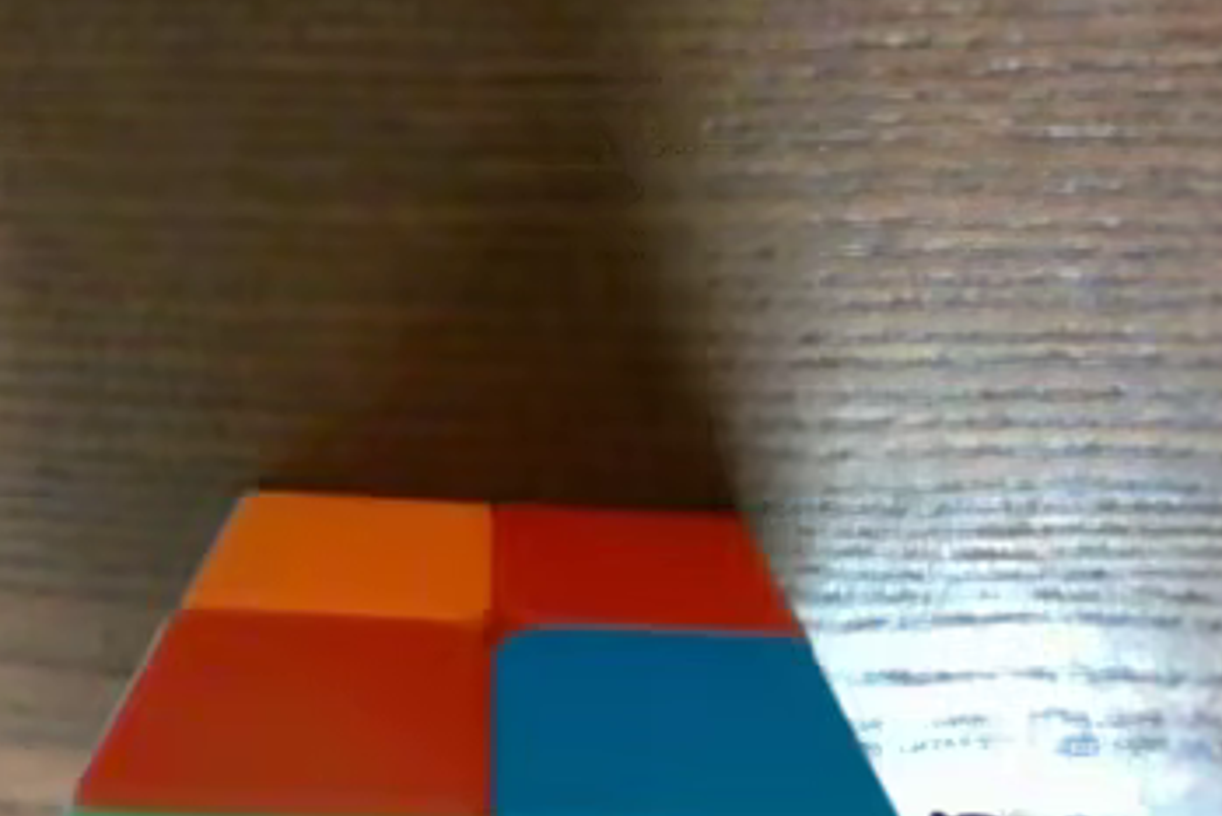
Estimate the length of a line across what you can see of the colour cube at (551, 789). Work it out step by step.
Real size ≈ 4.9 cm
Opposite edges: (78, 789), (880, 789)
Apparent size = 880 - 78 = 802 px
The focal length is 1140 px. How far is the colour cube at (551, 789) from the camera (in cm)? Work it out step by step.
Depth = focal length · real size / apparent size = 1140 · 4.9 / 802 = 7.0 cm
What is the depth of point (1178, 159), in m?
0.10
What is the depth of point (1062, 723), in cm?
12.0
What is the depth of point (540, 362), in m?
0.11
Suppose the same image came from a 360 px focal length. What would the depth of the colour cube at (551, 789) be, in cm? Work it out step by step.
Depth = focal length · real size / apparent size = 360 · 4.9 / 802 = 2.2 cm
